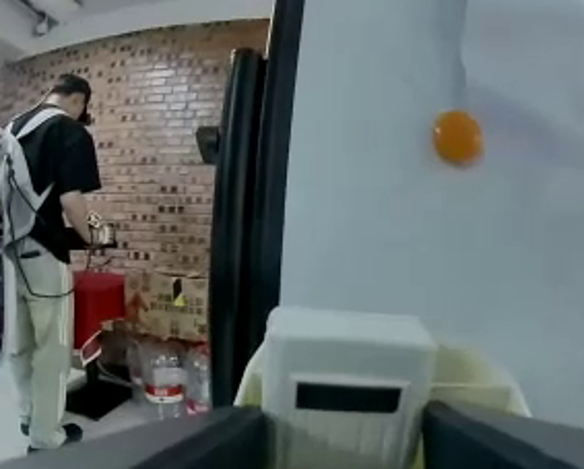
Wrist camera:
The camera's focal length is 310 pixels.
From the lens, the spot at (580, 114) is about 150 millimeters away.
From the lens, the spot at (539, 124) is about 156 millimeters away.
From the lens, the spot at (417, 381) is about 82 millimeters away.
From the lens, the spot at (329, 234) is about 175 millimeters away.
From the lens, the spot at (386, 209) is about 170 millimeters away.
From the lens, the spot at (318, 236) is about 176 millimeters away.
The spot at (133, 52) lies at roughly 2104 millimeters from the camera.
